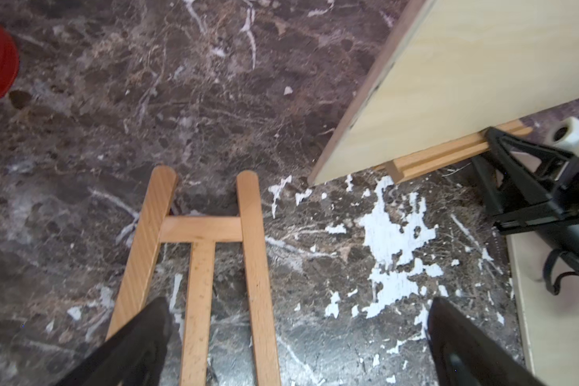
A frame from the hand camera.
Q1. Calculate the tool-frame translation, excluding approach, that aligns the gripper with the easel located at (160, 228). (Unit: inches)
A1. 4.2 in to the left / 2.0 in down

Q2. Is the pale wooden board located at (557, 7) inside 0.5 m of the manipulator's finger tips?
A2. yes

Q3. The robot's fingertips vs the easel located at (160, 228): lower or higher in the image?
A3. lower

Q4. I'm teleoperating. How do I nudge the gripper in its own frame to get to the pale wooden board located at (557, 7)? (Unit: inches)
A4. 5.9 in to the right / 3.6 in up / 4.4 in forward

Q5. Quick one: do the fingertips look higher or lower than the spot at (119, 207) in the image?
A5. lower

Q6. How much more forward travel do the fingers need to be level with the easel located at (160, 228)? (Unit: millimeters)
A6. 100 mm

